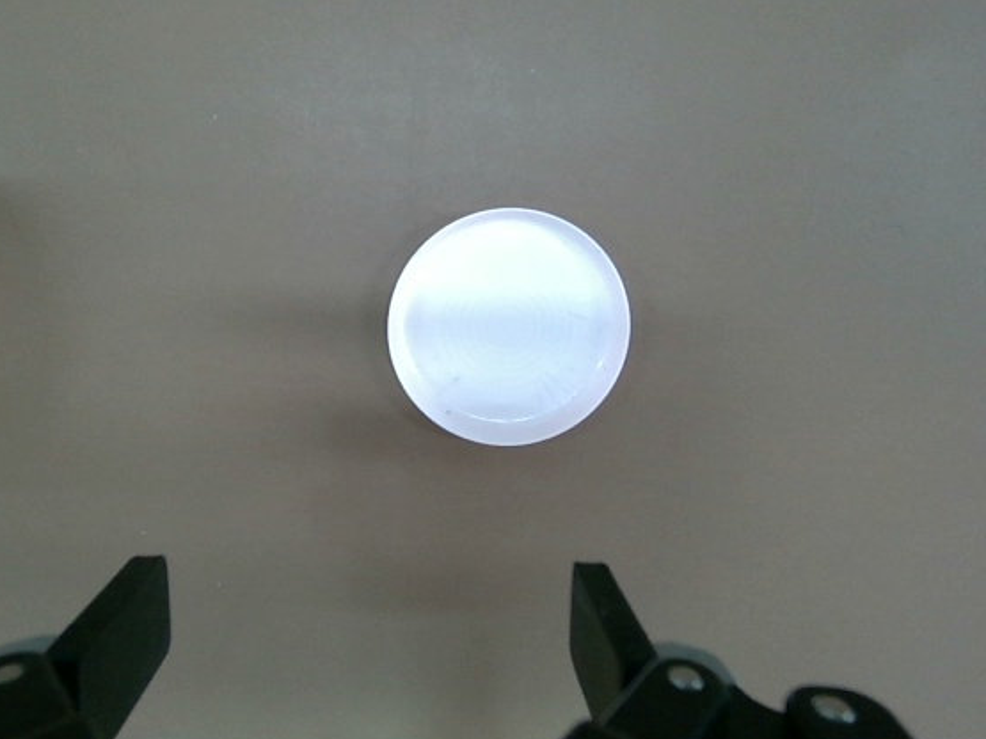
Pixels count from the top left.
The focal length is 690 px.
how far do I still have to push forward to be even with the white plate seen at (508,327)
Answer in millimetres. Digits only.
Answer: 377
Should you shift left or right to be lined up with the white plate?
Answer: right
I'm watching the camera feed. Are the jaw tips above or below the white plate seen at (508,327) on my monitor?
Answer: below
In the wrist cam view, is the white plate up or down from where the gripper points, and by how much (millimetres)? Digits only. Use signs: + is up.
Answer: 16
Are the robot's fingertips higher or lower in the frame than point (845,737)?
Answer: higher
